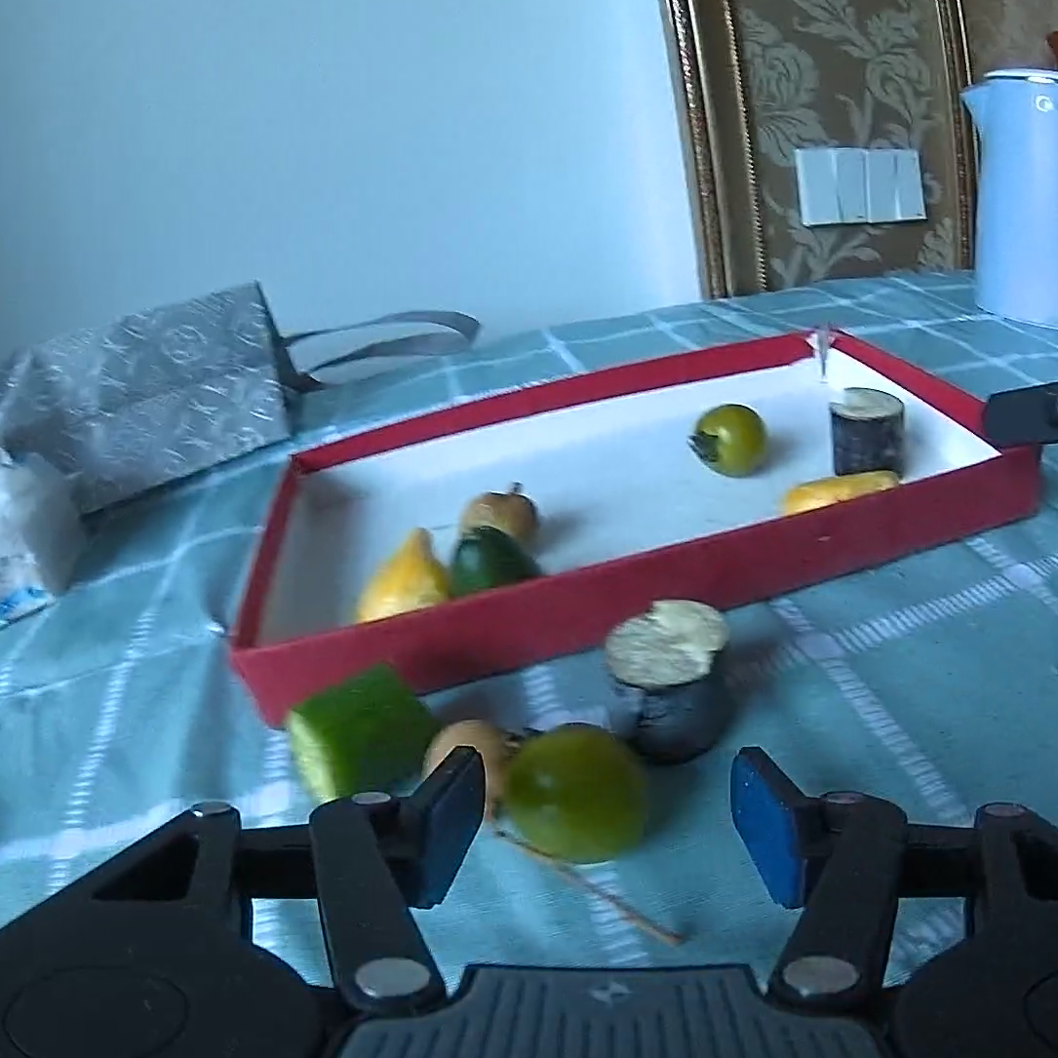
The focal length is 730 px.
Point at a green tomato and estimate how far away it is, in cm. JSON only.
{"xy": [731, 437], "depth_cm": 31.8}
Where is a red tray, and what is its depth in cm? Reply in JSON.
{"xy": [637, 578], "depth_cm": 23.0}
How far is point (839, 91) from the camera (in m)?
0.651
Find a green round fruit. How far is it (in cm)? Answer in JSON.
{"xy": [578, 795], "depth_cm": 16.1}
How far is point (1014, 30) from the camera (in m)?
0.688
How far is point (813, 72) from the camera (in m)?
0.634
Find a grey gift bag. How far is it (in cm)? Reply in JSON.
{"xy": [159, 393], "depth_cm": 43.3}
